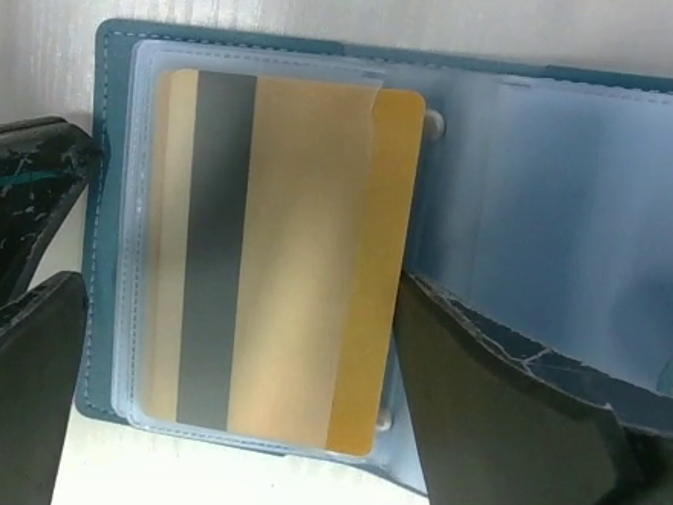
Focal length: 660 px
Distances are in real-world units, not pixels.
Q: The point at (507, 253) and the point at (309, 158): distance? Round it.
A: approx. 5 centimetres
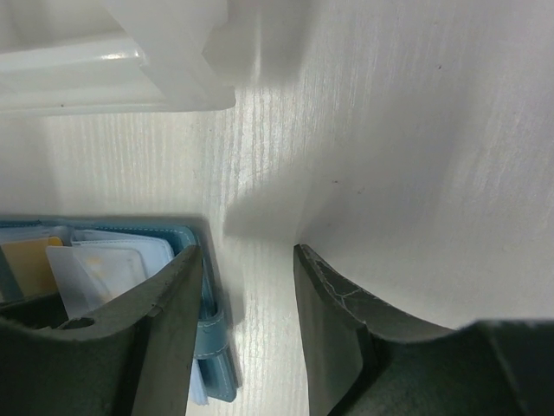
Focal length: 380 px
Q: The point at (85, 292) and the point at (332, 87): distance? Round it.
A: approx. 16 centimetres
